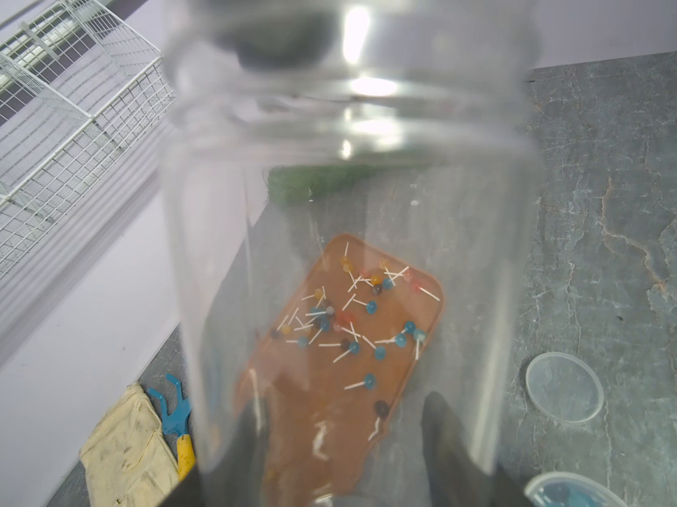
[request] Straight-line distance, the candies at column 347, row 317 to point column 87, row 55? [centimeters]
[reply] roughly 49 cm
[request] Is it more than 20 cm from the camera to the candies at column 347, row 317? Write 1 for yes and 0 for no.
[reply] 1
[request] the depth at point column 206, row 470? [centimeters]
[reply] roughly 6 cm
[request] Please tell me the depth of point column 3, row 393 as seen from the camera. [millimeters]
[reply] roughly 435 mm
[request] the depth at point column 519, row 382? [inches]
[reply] roughly 11 in
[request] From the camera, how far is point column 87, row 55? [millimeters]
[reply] roughly 391 mm
